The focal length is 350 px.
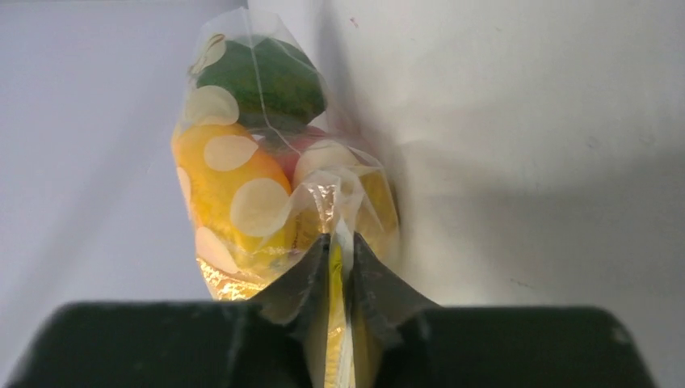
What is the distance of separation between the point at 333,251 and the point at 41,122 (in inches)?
28.78

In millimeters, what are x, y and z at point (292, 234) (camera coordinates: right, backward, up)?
(-25, -149, -18)

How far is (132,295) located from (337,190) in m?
0.67

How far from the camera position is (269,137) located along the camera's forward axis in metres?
0.17

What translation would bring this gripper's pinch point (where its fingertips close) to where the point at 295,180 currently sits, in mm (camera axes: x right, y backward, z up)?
(-24, -11, 24)

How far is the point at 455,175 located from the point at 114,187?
69.4 centimetres

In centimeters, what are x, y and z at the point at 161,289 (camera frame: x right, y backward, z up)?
(-36.5, -65.3, -18.9)

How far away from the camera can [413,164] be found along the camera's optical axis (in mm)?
165

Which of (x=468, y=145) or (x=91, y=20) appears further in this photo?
(x=91, y=20)

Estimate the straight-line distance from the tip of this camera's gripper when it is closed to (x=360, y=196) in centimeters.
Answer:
1.8

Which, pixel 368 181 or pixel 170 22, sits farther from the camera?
pixel 170 22

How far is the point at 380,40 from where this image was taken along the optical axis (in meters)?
0.17

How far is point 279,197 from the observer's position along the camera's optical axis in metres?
0.15

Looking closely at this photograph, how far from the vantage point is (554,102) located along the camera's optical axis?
0.09m

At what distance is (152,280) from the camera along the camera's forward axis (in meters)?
0.65

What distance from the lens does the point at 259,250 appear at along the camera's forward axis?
0.15m

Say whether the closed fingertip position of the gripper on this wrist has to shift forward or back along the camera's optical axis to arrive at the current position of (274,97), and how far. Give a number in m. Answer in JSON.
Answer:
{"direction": "forward", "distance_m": 0.037}

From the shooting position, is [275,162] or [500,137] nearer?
[500,137]

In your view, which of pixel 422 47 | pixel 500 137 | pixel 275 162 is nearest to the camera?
pixel 500 137

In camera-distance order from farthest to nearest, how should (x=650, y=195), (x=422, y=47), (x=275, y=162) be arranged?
(x=275, y=162) > (x=422, y=47) > (x=650, y=195)

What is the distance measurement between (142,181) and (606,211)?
728 mm

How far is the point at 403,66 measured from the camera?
155 millimetres

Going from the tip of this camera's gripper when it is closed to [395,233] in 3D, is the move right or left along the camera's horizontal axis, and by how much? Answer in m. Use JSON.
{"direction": "right", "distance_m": 0.027}

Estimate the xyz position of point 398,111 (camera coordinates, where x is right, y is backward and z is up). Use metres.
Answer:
(0.025, -0.168, 0.040)

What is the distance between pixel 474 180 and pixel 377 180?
0.179ft

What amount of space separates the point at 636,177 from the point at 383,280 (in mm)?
61

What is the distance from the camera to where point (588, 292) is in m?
0.09
